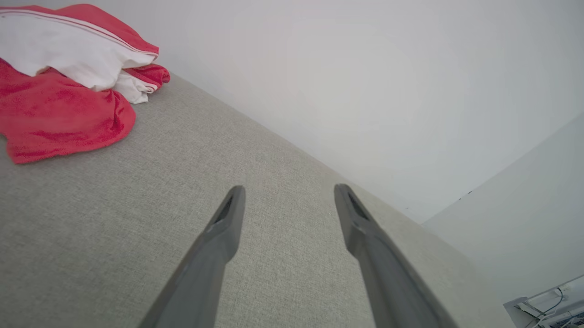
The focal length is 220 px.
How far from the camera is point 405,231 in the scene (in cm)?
44.8

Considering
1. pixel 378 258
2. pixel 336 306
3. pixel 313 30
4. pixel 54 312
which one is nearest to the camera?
pixel 378 258

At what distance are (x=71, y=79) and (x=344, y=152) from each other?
0.590 m

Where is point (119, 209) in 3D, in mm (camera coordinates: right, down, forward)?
(-147, 44, 189)

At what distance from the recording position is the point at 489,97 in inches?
22.05

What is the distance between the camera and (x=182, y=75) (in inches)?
21.67

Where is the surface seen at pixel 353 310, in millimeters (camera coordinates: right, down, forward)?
(69, 168, 243)

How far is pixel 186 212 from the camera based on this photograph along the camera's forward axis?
21.9cm

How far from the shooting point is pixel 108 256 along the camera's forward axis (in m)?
0.163

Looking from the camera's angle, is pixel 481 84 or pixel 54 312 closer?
pixel 54 312

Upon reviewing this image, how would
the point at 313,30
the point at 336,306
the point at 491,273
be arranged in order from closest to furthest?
1. the point at 336,306
2. the point at 313,30
3. the point at 491,273

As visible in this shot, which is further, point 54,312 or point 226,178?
point 226,178

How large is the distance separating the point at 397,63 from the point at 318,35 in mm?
198

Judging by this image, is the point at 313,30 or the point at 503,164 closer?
the point at 313,30

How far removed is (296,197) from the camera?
12.68 inches

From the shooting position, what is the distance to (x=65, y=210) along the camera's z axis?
16.7 cm

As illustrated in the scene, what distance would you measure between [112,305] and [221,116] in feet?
0.970

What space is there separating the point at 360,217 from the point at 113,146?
10.18 inches

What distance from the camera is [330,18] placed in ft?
1.572

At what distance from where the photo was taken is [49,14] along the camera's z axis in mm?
236

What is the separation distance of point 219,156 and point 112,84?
145 mm

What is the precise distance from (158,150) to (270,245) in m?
0.166

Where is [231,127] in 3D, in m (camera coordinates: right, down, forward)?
(-0.099, -0.052, 0.377)
